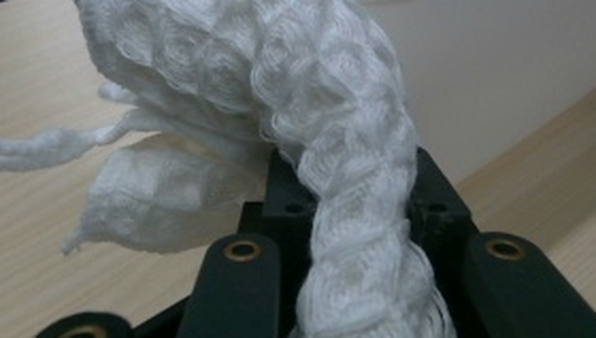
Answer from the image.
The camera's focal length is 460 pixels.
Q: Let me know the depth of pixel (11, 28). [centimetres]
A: 38.8 centimetres.
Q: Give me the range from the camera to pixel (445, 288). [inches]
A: It's roughly 3.2 inches from the lens.
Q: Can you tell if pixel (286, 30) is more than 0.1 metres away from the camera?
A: no
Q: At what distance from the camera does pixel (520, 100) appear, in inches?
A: Estimated at 8.9 inches.
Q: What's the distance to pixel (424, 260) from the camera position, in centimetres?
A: Estimated at 7.4 centimetres.
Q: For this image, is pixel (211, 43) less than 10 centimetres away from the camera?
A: yes
